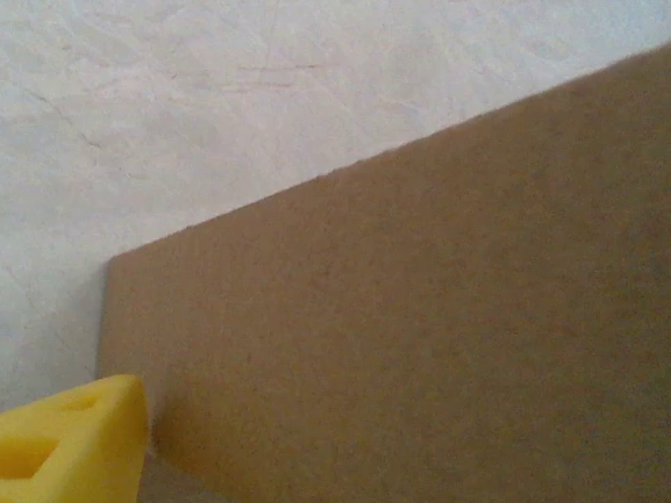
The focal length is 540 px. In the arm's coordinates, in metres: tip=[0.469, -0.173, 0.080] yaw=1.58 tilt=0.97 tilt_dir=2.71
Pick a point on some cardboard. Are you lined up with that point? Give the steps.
Cardboard: at (453, 329)
Spot straight below the gripper: (152, 408)
Gap right in the image ≈ -0.008 m (measured parallel to the ground, though from here the point appears right of the landing spot)
Gap up in the image ≈ 0.006 m
Image right, in the arm's axes = (cos(yaw), sin(yaw)) = (cos(1.58), sin(1.58)) = (-0.009, 1.000)
Image up, in the arm's axes = (-sin(yaw), cos(yaw)) = (-1.000, -0.009)
Move = gap right * image right + gap up * image up = -0.008 * (-0.009, 1.000) + 0.006 * (-1.000, -0.009) = (-0.006, -0.008) m
New position = tip + move = (0.469, -0.173) + (-0.006, -0.008) = (0.463, -0.181) m
Length of the move = sqrt((-0.006)^2 + (-0.008)^2) = 0.010 m
Lined up (within 0.02 m)? 0.010 < 0.02, so yes
